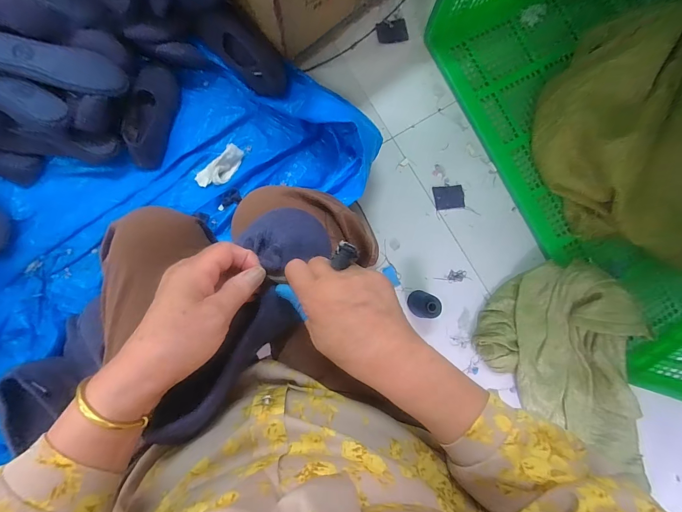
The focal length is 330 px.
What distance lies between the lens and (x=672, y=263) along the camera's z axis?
0.87m

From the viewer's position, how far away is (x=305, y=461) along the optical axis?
0.26 meters

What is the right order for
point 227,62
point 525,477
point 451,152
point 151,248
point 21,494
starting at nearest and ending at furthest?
point 21,494 → point 525,477 → point 151,248 → point 227,62 → point 451,152

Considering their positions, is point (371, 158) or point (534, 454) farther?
point (371, 158)

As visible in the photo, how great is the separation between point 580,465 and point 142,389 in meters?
0.34

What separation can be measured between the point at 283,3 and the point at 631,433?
49.22 inches

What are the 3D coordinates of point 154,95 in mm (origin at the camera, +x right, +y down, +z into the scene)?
(-455, -391, 822)

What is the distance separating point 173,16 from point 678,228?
1340mm

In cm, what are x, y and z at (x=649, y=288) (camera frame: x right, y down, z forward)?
(86.4, 9.2, 91.3)

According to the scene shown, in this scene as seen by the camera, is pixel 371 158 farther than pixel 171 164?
No

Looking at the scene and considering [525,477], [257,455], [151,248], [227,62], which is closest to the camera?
[525,477]

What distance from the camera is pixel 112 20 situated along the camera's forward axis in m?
0.74

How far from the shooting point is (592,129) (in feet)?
2.52

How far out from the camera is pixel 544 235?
2.949 ft

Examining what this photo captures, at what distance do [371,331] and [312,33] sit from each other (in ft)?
2.68

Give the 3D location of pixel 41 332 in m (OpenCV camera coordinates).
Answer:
(-0.694, 0.177, 0.780)

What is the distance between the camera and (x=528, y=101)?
35.09 inches

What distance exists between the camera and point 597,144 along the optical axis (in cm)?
76.5

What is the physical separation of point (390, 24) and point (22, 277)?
111.0 centimetres

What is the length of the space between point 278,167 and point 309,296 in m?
0.65

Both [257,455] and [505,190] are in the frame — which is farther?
[505,190]

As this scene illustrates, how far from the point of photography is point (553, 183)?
85.0cm

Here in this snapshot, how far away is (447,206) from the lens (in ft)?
2.85
